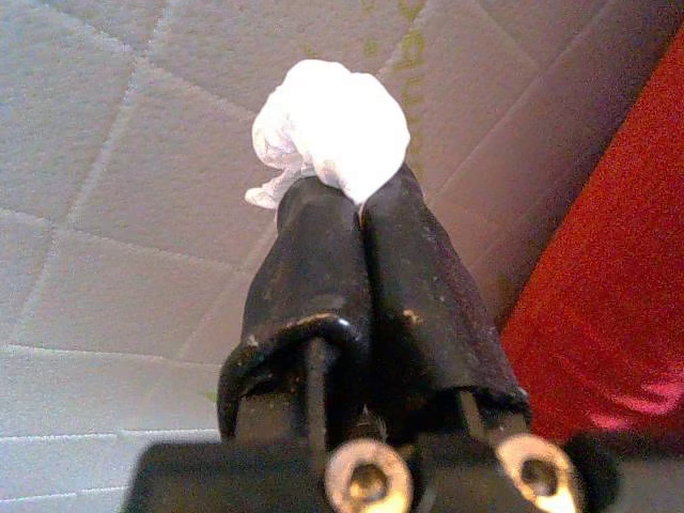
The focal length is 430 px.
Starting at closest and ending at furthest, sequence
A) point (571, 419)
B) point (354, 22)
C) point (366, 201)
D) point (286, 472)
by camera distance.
point (286, 472), point (366, 201), point (354, 22), point (571, 419)

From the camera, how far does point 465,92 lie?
24.5 centimetres

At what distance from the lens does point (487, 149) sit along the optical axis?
0.922 ft

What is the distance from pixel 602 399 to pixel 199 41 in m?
0.368

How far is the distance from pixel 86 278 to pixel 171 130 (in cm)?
10.0

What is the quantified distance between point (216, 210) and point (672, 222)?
0.818ft

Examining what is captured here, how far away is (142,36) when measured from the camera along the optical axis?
0.172 metres

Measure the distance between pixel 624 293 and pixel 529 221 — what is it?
0.311 ft

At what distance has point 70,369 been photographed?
0.913ft

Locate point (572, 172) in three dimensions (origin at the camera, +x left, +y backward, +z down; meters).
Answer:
(-0.178, -0.327, -0.062)

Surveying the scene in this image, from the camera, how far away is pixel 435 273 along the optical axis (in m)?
0.061

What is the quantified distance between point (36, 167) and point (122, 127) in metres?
0.041

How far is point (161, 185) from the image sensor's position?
216 millimetres

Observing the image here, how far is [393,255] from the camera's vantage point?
6.2cm

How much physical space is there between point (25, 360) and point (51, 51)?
0.617ft

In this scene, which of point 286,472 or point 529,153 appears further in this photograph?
point 529,153

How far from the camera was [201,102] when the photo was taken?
19.6 cm

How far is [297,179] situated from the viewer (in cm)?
8.2

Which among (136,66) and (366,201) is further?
(136,66)

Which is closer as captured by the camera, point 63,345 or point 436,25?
point 436,25

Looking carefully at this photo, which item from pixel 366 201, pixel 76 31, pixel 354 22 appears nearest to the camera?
pixel 366 201

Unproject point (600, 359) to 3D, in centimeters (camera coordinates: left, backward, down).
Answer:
(-19.1, -31.4, 7.7)

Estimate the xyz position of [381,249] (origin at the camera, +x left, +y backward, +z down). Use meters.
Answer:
(-0.006, -0.064, -0.001)
